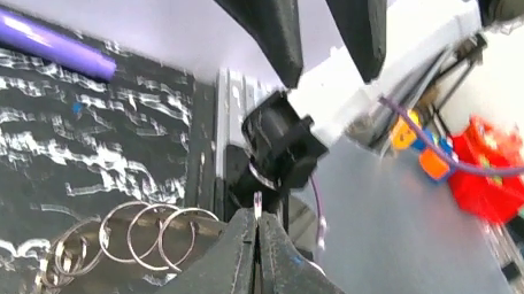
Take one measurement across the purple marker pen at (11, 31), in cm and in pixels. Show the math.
Real size ≈ 3.9 cm
Edges: (5, 44), (18, 17)
Size in pixels = sqrt((18 - 5)^2 + (44 - 17)^2) = 30 px
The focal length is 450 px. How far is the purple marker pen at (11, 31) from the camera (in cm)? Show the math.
Depth = focal length * real size / size in pixels = 450 * 3.9 / 30 = 58.5 cm
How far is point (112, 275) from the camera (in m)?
0.390
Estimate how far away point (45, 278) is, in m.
0.359
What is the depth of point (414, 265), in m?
0.636
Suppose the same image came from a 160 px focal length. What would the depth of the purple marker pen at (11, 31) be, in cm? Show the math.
Depth = focal length * real size / size in pixels = 160 * 3.9 / 30 = 20.8 cm
